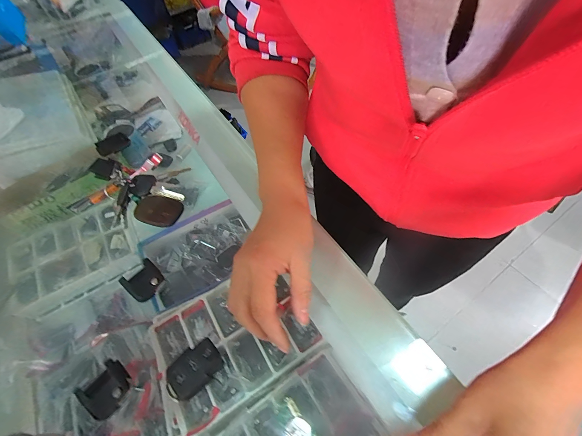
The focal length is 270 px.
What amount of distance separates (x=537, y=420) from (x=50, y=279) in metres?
0.708

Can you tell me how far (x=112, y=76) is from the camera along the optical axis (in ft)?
3.318

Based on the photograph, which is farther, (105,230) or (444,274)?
(105,230)

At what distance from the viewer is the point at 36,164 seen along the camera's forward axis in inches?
25.15

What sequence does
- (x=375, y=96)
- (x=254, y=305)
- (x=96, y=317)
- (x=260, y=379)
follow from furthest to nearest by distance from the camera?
(x=96, y=317) > (x=260, y=379) > (x=254, y=305) > (x=375, y=96)

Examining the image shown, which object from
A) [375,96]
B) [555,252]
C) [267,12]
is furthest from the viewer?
[555,252]

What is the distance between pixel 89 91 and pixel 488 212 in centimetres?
114.9

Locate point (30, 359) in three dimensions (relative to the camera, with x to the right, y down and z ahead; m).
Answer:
(-0.453, 0.246, 0.466)

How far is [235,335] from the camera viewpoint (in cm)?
42.4

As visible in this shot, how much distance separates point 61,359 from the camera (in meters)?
0.486

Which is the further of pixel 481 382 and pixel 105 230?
pixel 105 230

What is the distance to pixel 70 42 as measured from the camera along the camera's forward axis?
0.700m

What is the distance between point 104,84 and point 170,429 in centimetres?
109.7

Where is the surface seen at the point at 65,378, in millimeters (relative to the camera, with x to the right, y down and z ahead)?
(-371, 265, 444)

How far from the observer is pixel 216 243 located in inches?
23.35

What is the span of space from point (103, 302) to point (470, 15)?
68.1cm

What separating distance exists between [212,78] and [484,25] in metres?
1.872

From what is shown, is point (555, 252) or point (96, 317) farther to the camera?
point (555, 252)

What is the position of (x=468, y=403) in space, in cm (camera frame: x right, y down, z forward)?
(11.8, 12.4, 17.9)

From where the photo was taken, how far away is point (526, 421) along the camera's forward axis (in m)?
0.158

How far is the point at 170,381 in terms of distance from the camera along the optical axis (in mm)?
218

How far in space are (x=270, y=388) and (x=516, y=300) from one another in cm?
117.9

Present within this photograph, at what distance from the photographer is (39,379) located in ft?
1.471
